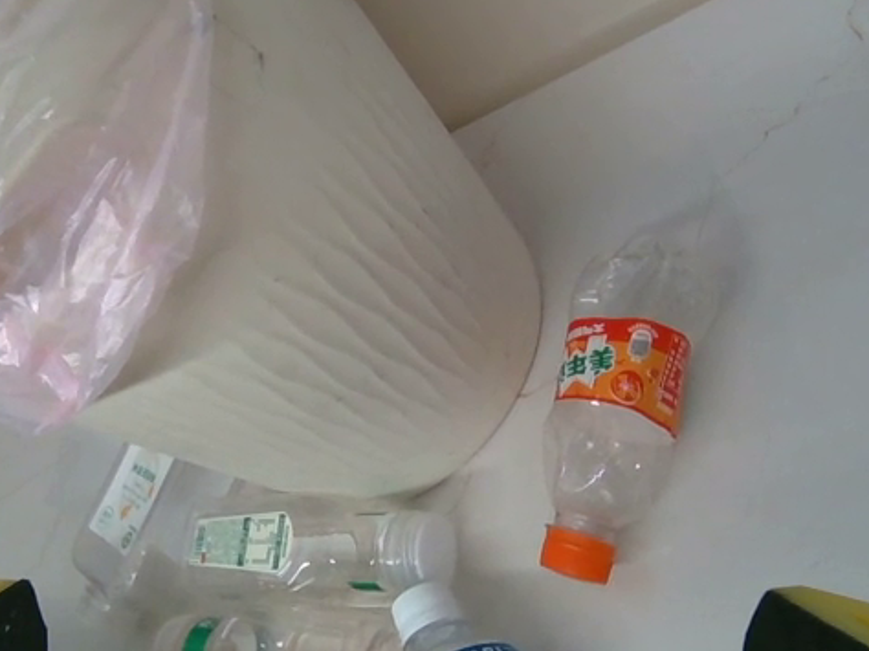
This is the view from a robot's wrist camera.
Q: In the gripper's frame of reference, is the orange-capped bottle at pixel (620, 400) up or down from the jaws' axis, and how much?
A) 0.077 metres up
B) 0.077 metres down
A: B
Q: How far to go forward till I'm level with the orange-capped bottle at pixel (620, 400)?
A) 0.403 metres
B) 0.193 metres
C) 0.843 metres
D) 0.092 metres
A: B
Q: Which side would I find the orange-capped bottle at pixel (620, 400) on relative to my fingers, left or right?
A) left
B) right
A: B
